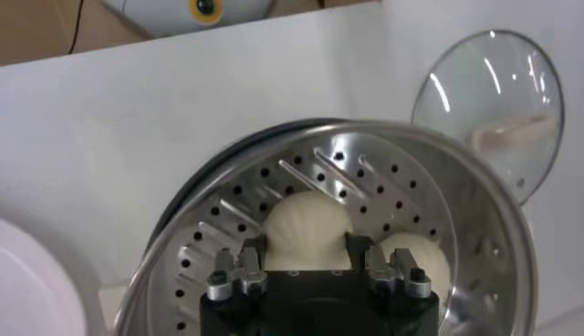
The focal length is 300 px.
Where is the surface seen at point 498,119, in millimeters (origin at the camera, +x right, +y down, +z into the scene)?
(320, -85, 467)

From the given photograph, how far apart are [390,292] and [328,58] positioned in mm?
312

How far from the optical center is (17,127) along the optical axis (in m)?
0.310

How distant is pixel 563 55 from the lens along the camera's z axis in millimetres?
483

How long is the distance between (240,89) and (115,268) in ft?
0.857

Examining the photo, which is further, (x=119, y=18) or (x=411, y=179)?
(x=119, y=18)

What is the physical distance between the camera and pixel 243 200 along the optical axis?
0.232 meters

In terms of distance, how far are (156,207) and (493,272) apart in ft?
1.162

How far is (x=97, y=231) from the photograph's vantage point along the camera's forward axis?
345mm

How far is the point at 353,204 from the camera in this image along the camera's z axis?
0.261 meters

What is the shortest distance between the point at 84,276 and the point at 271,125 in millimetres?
284

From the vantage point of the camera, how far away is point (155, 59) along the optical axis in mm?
334

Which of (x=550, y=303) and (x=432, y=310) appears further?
(x=550, y=303)

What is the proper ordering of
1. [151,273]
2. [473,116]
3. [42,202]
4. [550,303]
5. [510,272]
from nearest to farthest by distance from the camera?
[151,273] → [510,272] → [42,202] → [473,116] → [550,303]

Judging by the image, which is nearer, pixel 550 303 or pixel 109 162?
pixel 109 162

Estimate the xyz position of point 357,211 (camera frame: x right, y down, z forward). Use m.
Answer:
(0.055, 0.033, 0.263)

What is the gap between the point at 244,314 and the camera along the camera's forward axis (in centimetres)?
13.7

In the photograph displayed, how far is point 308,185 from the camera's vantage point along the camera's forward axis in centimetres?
24.6

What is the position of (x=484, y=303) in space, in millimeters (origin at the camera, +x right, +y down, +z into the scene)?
(171, 116, 266)

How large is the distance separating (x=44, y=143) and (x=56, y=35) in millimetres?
900

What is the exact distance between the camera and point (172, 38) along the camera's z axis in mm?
335

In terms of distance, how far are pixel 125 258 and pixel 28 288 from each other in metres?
0.097

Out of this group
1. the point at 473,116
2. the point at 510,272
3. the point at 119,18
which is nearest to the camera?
the point at 510,272
